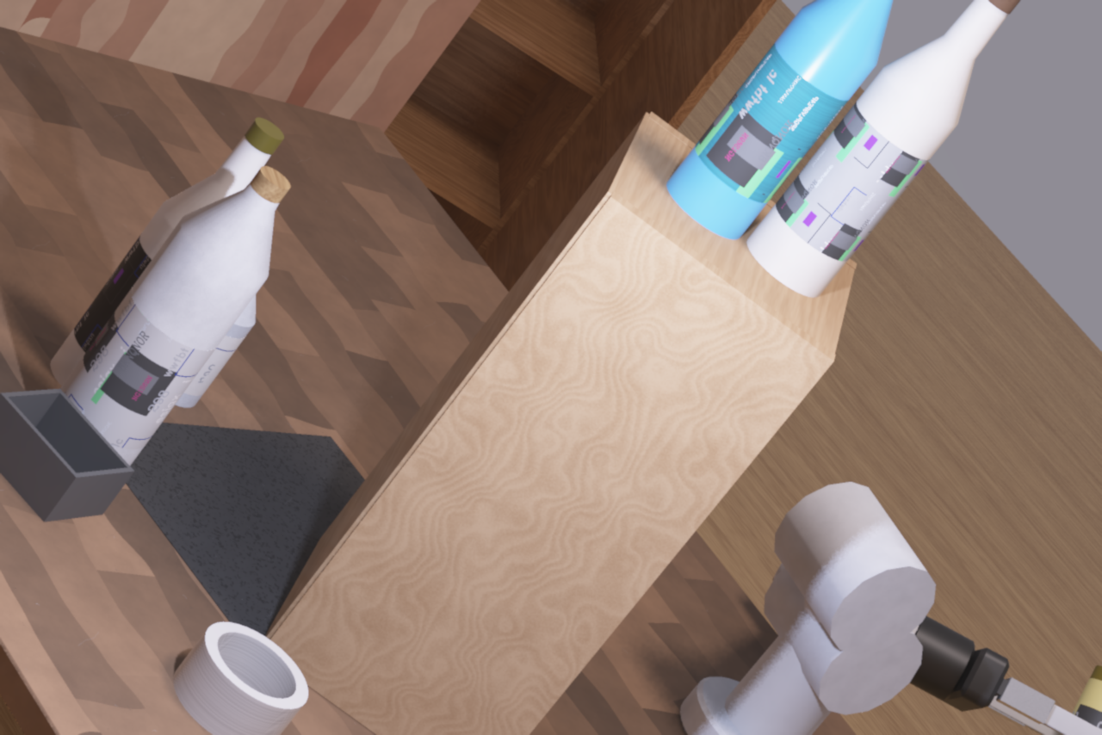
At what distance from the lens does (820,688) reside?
330.4 cm

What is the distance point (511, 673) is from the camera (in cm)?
297.1

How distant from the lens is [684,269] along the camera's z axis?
2830 millimetres

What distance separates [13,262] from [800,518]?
2.518 ft

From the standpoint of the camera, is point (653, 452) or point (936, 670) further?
point (936, 670)

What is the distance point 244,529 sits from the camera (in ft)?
10.350

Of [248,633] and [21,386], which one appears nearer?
[248,633]

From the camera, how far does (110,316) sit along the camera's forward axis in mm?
3130

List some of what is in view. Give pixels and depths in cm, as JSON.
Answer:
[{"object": "bottle", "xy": [176, 314], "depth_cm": 298.3}]

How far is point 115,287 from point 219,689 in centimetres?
45.6

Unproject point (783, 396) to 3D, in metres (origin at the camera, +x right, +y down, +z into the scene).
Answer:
(0.187, 0.023, 2.853)

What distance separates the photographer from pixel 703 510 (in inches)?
114.02

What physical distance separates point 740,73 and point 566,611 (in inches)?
199.42

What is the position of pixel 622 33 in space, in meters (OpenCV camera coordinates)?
(0.095, -0.448, 4.773)

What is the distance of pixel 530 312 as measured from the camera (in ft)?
9.390

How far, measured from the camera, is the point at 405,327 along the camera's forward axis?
3.739 m

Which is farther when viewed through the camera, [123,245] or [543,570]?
[123,245]

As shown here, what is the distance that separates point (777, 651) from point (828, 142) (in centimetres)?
64.7
